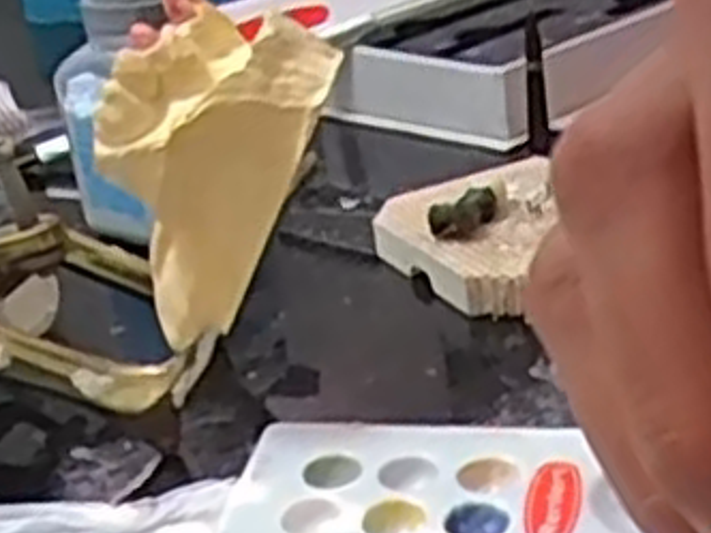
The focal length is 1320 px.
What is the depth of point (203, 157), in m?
0.23
